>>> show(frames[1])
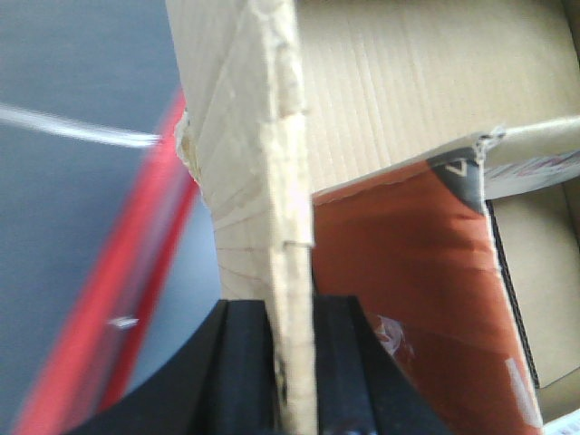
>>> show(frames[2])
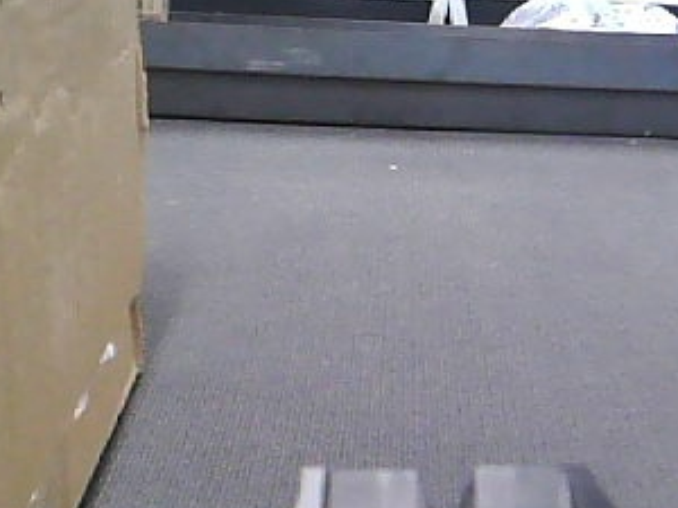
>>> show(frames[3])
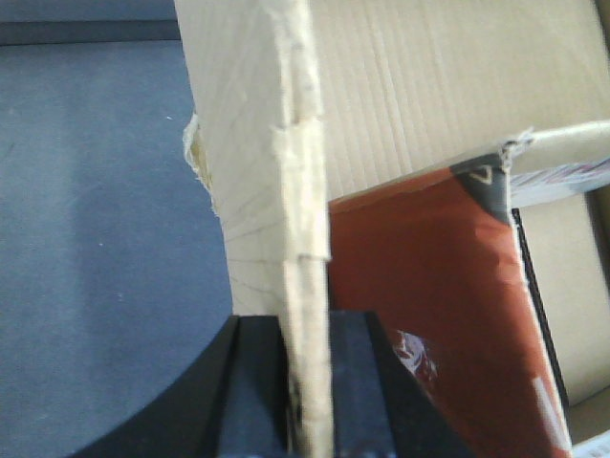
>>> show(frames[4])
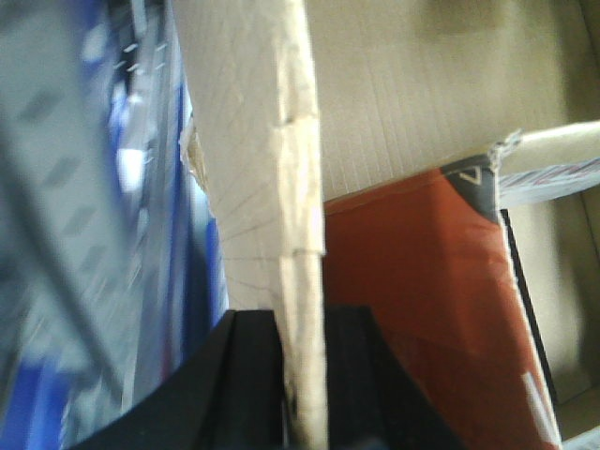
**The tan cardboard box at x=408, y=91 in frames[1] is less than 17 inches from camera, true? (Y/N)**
Y

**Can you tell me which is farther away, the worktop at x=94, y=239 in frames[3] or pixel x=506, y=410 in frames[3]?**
worktop at x=94, y=239 in frames[3]

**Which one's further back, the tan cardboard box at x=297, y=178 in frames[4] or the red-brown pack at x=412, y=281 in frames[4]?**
red-brown pack

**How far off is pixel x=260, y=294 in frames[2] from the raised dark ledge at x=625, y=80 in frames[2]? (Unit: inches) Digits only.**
16.8

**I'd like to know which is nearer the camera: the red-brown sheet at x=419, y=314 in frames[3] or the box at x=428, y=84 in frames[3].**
red-brown sheet

